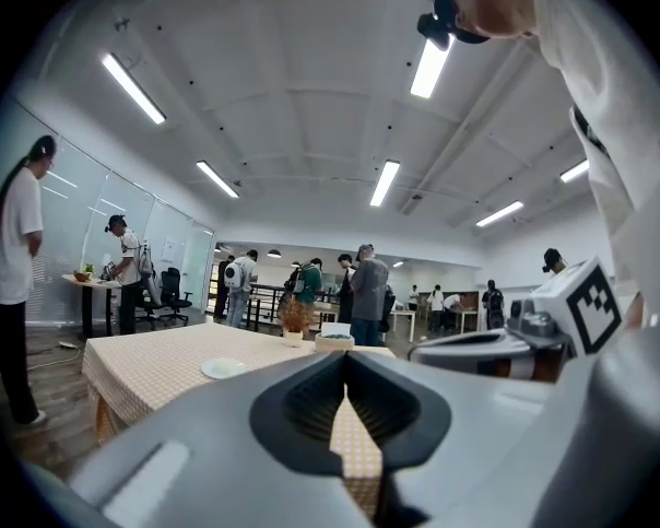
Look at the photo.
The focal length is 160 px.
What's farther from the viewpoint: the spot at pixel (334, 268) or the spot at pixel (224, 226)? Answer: the spot at pixel (334, 268)
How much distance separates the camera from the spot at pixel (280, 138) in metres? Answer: 2.63 metres
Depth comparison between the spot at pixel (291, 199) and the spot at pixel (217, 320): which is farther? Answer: the spot at pixel (291, 199)
